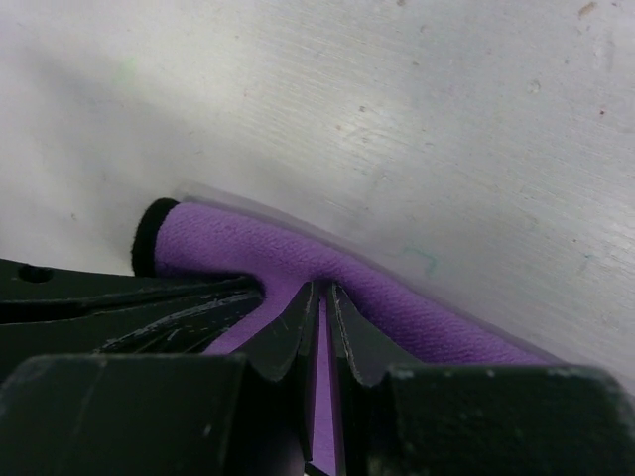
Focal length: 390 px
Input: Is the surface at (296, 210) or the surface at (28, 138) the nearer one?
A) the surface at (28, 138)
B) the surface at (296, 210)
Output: B
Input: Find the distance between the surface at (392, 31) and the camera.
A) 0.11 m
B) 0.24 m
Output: A
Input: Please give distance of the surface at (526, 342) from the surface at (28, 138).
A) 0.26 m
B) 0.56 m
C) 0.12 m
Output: A
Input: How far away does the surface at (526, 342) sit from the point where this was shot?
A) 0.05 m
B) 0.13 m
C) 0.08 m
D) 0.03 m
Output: B
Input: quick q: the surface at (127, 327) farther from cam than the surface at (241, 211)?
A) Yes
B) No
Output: B
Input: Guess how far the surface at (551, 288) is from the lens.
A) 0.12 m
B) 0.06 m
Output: A
